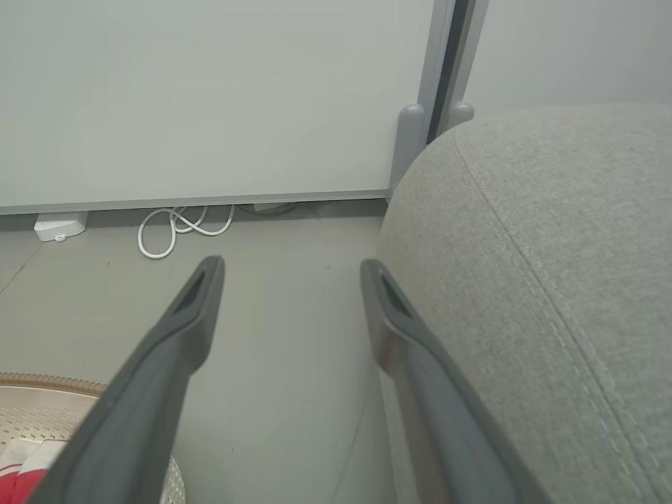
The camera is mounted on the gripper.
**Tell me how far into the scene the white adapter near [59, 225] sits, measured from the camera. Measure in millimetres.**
662 mm

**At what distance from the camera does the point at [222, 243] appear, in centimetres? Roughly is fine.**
68 cm

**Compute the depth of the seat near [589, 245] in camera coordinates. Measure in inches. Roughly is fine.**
7 in

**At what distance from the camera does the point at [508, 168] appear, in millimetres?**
235 mm

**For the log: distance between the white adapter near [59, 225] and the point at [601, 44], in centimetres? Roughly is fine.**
102 cm

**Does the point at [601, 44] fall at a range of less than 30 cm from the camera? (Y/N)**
N

